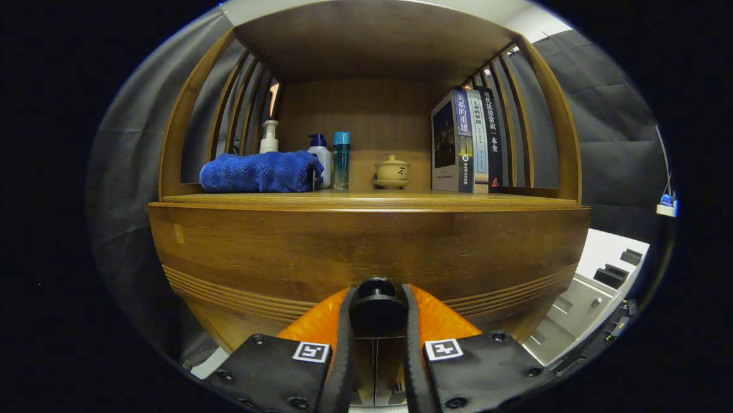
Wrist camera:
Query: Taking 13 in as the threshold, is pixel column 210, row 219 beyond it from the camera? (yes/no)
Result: no
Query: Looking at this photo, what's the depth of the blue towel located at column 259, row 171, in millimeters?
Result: about 235 mm
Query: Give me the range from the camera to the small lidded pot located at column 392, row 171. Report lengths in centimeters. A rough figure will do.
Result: about 44 cm
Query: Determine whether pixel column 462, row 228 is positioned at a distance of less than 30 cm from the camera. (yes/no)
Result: yes
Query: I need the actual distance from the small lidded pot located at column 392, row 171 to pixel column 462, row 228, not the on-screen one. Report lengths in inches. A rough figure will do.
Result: about 12 in
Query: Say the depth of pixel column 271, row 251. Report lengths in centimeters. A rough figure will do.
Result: about 15 cm
